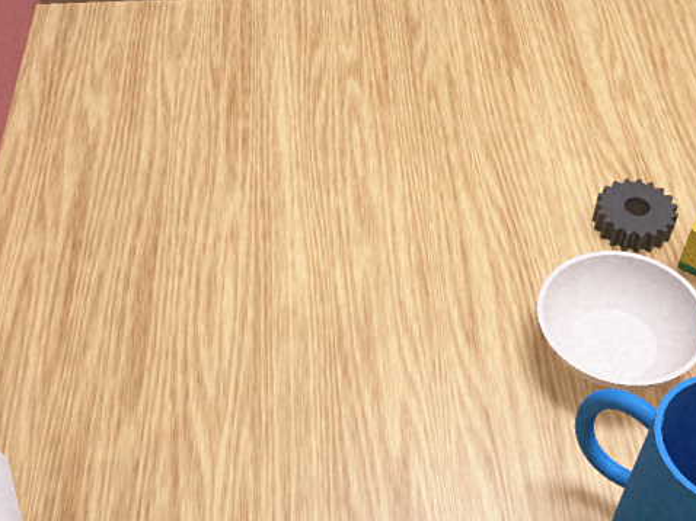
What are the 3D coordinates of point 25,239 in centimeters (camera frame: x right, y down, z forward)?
(-21.3, -1.4, 64.7)

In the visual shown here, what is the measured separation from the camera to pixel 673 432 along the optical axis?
1.539 feet

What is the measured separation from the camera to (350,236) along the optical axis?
25.26 inches

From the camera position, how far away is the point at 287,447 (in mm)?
537

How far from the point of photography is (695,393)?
0.444 meters

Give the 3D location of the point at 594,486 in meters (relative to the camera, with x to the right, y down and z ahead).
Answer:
(0.135, 0.124, 0.514)

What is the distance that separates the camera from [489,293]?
1.989 ft

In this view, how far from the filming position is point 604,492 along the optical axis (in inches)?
20.16

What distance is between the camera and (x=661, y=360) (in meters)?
0.560

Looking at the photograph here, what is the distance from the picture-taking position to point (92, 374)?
0.573 metres

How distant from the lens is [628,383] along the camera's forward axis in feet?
1.708

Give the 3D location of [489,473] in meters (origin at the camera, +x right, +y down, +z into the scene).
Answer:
(0.078, 0.118, 0.522)
